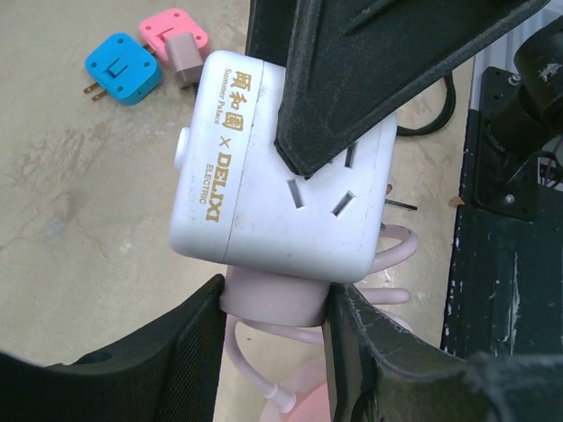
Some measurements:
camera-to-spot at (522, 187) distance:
402 mm
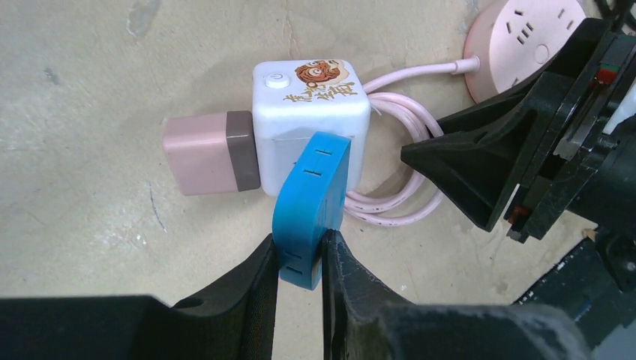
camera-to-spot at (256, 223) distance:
235 mm
